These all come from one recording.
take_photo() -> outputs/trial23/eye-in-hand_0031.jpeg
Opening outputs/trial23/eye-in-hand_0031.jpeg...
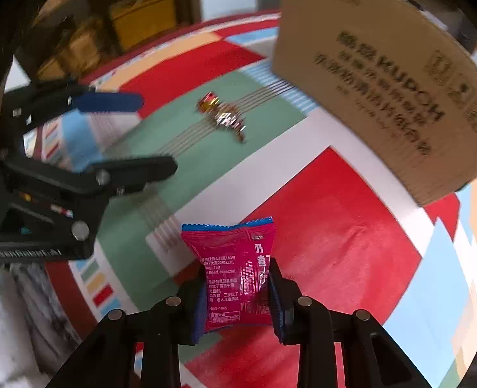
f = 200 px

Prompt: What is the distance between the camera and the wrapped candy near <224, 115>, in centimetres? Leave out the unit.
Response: 16.7

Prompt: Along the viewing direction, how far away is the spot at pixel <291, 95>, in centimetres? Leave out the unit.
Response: 19.7

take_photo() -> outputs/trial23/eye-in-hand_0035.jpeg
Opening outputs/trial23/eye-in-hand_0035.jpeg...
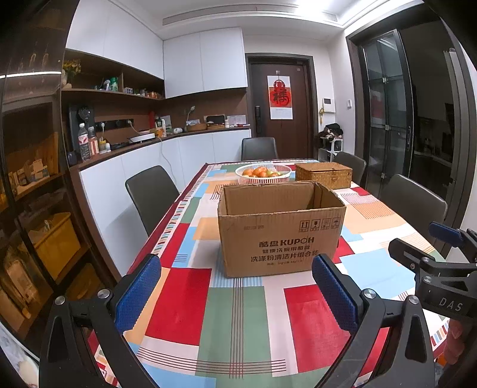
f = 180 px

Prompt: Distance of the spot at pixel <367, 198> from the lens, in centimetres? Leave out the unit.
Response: 64.0

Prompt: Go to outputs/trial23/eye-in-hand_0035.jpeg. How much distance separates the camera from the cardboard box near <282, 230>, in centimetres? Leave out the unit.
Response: 30.4

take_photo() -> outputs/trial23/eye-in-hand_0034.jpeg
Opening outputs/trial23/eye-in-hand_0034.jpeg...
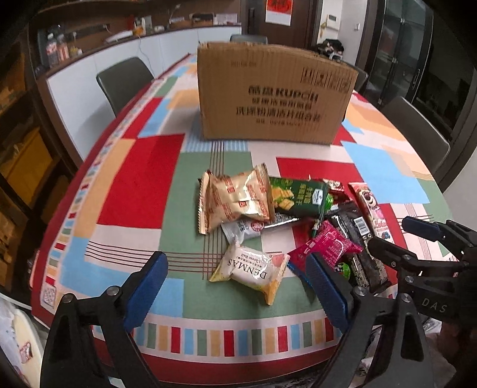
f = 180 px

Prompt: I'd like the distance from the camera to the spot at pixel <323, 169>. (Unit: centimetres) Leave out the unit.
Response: 26.0

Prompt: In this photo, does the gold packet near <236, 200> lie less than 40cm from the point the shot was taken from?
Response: yep

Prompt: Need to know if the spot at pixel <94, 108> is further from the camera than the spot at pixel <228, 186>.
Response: yep

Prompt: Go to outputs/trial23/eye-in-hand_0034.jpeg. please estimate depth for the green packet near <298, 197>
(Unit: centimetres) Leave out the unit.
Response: 19.0

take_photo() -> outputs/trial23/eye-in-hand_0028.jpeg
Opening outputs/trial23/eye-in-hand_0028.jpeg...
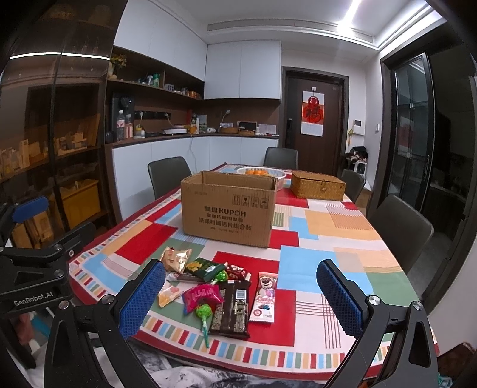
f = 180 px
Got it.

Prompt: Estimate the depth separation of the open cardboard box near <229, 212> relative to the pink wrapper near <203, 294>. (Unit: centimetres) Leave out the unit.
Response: 16.2

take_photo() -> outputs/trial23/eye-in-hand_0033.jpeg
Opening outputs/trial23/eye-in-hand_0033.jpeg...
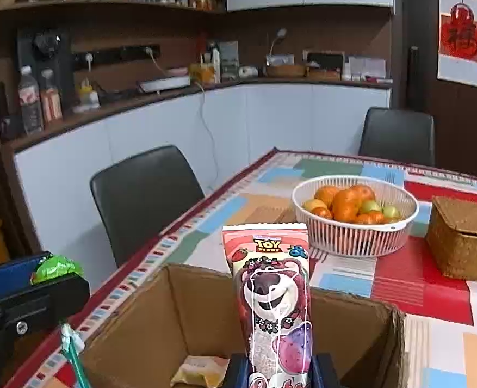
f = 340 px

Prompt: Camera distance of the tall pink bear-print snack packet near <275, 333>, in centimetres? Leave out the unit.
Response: 10.9

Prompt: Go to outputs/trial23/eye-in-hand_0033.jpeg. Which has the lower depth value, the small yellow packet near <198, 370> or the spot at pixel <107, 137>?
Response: small yellow packet near <198, 370>

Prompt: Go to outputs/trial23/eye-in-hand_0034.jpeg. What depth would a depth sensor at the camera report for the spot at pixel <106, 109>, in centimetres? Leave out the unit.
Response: 82.9

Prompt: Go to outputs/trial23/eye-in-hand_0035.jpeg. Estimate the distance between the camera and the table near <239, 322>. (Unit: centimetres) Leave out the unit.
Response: 26.2

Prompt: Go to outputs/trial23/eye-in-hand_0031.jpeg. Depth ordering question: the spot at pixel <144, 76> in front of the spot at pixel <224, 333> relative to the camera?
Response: nope

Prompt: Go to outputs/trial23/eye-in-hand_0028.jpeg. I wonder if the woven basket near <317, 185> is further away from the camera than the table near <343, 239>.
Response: yep

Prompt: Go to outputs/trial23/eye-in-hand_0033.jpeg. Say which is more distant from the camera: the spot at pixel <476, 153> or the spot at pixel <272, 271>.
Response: spot at pixel <476, 153>

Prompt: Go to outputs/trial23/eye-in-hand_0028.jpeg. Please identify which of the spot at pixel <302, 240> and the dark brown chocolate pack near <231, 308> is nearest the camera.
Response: dark brown chocolate pack near <231, 308>

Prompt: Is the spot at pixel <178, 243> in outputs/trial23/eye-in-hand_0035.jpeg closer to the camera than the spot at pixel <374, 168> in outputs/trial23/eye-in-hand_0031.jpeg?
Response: nope

